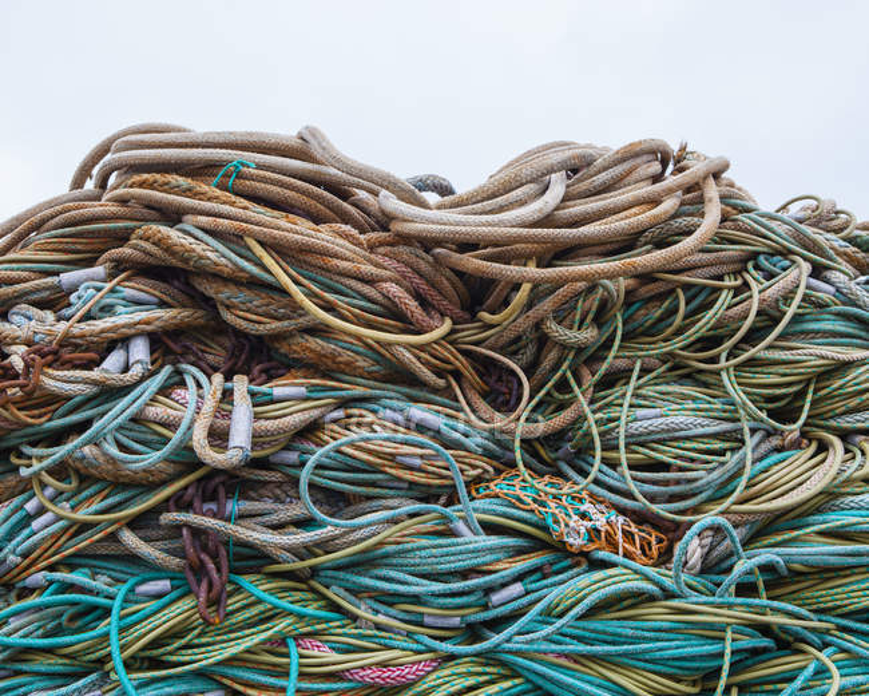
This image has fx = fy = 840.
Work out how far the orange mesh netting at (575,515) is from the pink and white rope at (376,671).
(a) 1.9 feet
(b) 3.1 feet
a
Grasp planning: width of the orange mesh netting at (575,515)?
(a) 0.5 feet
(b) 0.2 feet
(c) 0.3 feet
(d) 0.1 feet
a
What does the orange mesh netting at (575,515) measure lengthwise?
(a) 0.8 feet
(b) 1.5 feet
b
